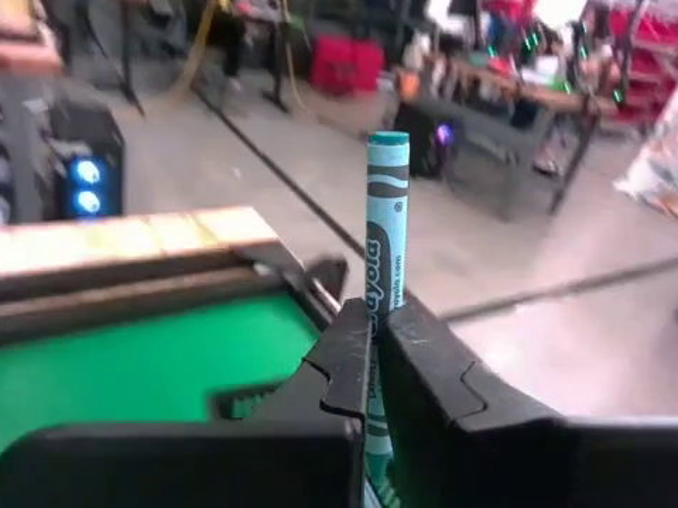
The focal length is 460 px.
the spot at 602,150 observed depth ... 5.11 m
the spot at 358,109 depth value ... 4.80 m
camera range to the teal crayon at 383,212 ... 0.10 m
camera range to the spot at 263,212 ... 2.50 m
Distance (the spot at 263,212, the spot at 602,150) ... 4.36 m
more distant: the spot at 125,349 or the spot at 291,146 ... The spot at 291,146
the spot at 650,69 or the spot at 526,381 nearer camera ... The spot at 526,381
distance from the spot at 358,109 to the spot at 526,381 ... 3.68 m
